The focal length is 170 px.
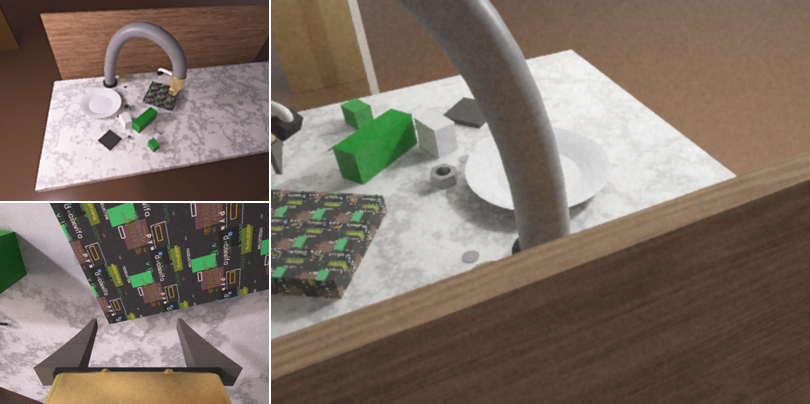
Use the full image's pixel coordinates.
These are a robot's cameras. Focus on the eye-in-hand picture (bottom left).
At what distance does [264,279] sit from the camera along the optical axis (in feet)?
0.503

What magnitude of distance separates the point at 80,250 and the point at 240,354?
10.54 inches

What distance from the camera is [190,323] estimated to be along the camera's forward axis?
22.6cm

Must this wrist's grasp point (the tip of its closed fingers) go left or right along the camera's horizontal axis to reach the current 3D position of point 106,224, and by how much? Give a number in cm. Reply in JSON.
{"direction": "left", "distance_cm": 2.4}

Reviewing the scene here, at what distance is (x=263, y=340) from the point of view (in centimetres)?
24.0

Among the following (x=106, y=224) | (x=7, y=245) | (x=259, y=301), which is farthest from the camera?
(x=259, y=301)

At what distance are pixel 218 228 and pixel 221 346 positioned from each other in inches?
7.07

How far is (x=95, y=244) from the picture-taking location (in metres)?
0.139

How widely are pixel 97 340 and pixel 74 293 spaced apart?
0.083 meters

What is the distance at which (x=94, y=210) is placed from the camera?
126 millimetres

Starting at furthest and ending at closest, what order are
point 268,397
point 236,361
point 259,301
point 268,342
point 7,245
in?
point 268,397
point 236,361
point 268,342
point 259,301
point 7,245

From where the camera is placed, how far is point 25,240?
0.171m

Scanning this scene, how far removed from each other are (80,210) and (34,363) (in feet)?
0.862

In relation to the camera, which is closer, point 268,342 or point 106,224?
point 106,224

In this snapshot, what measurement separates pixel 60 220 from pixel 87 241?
0.96 inches

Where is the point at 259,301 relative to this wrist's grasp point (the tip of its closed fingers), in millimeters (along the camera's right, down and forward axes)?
(150, -19, 60)

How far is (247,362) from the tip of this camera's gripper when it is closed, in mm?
227

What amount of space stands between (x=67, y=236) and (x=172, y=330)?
0.560ft

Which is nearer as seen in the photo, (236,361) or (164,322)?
(164,322)

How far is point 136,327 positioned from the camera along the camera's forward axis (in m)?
0.231

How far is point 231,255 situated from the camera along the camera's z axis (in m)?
0.142

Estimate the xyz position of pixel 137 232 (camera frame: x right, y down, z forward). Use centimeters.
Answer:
(0.2, -5.6, 13.4)

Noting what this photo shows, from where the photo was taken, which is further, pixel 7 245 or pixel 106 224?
pixel 7 245

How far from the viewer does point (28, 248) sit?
0.176 m

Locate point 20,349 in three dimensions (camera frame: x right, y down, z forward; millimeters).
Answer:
(-178, 71, 261)

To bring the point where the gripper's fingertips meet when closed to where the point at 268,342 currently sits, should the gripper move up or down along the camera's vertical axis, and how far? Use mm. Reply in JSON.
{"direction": "down", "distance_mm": 40}

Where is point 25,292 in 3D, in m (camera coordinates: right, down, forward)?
(-0.133, -0.013, 0.205)
